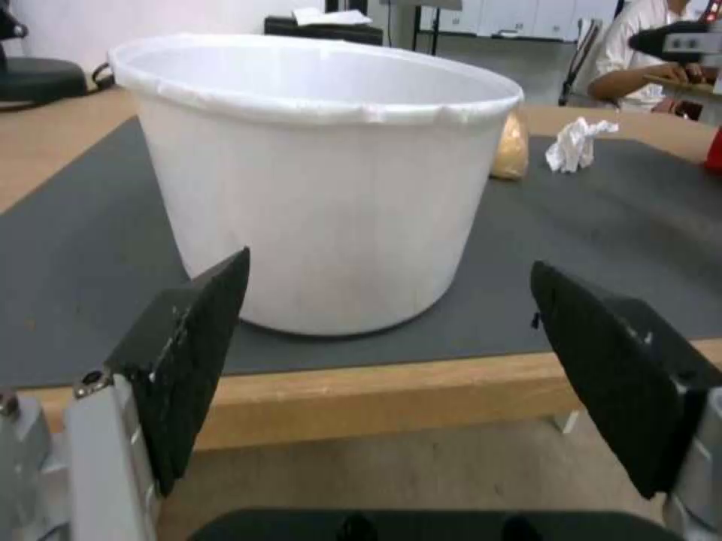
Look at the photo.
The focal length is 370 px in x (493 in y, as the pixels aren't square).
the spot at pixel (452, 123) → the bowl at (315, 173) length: 2.4 inches
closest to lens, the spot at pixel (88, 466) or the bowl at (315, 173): the spot at pixel (88, 466)
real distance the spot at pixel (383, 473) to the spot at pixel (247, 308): 39.3 inches
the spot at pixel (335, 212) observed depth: 6.6 inches
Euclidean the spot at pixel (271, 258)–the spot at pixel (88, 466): 4.8 inches
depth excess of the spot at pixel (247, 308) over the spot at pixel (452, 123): 1.6 inches
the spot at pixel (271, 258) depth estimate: 7.1 inches
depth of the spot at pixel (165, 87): 5.8 inches
